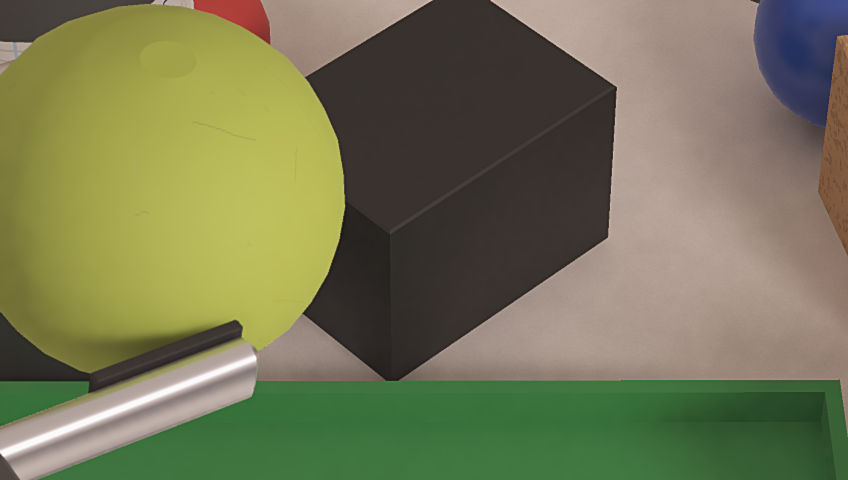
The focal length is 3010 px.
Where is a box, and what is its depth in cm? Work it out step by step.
Pixel: (457, 177)
Endpoints: (355, 47), (523, 294)
Size in pixels = sqrt((523 - 355)^2 + (294 - 47)^2) = 299 px
Actual size: about 9.9 cm
Depth = focal length * actual size / size in pixels = 3010 * 9.9 / 299 = 99.7 cm
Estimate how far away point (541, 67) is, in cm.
97.6
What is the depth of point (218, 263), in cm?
49.6
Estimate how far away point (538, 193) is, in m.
0.972
